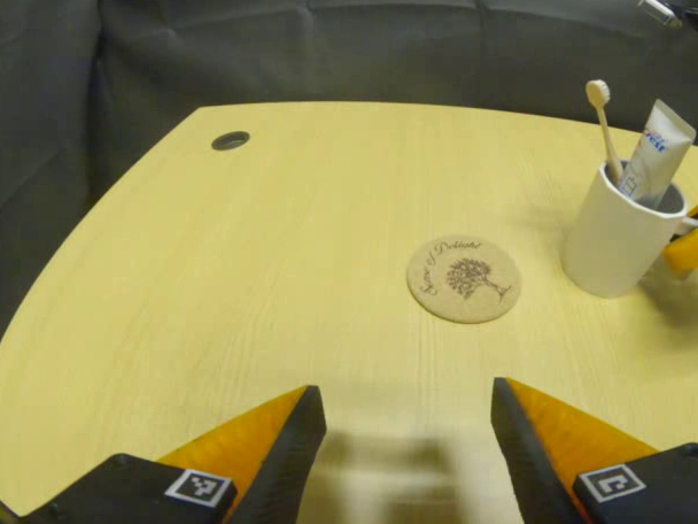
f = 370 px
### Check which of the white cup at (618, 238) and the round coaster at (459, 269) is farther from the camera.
The round coaster

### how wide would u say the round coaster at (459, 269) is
Roughly 9.6 centimetres

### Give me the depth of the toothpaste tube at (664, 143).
Roughly 18.5 centimetres

